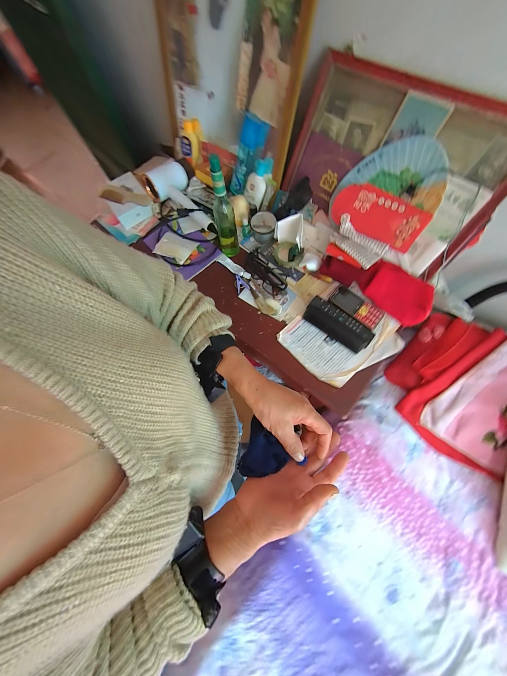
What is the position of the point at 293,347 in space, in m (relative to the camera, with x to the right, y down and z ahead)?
(0.092, 0.021, 0.530)

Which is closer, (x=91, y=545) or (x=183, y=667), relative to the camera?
(x=91, y=545)

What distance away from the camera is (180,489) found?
215 mm

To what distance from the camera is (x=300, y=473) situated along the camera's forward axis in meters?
0.309

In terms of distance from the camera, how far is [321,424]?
30.1 centimetres

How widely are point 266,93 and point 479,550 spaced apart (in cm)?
117.0

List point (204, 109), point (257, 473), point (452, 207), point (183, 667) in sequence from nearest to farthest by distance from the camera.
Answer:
1. point (257, 473)
2. point (452, 207)
3. point (183, 667)
4. point (204, 109)

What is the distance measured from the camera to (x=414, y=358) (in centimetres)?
66.6

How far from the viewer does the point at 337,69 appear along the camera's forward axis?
0.444 meters

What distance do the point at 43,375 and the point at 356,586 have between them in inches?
31.61

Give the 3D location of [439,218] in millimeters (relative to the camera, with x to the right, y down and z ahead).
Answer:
(375, -241, 466)

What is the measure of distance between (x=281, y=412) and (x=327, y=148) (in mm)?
580

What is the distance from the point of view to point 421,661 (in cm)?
51.4

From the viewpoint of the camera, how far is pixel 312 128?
522 mm

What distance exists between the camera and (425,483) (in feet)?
2.040

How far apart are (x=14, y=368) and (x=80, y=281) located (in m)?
0.075

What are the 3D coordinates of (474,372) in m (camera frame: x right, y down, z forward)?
(0.581, 0.090, 0.606)

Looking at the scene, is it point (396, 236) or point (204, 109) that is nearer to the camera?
point (396, 236)

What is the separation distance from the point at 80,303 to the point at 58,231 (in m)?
0.058

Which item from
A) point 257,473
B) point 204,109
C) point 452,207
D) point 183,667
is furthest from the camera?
point 204,109

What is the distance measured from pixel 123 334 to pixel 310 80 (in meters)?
0.662

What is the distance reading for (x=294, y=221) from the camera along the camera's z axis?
56.0cm

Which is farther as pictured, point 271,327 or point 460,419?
point 460,419
